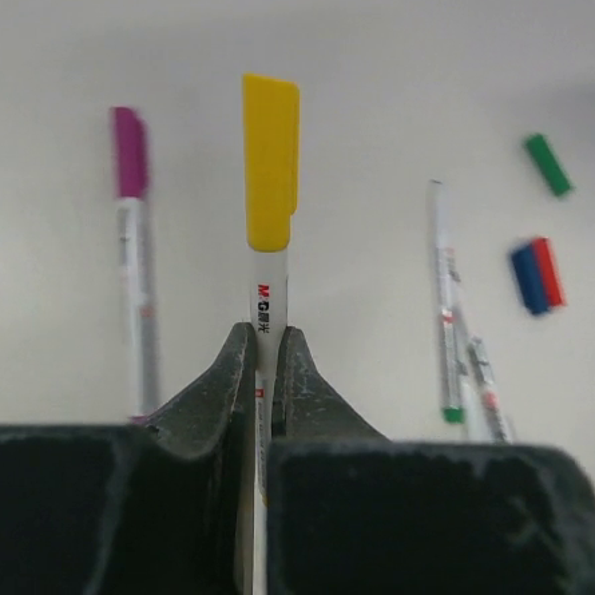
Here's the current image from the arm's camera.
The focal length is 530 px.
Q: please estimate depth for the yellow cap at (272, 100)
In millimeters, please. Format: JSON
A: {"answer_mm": 116}
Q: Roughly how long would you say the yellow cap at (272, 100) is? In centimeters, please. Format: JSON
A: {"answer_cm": 4.1}
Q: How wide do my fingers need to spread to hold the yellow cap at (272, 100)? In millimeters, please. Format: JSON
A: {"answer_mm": 12}
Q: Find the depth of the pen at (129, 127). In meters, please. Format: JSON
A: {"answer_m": 0.231}
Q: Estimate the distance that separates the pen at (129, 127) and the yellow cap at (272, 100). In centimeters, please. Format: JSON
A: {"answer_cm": 13.6}
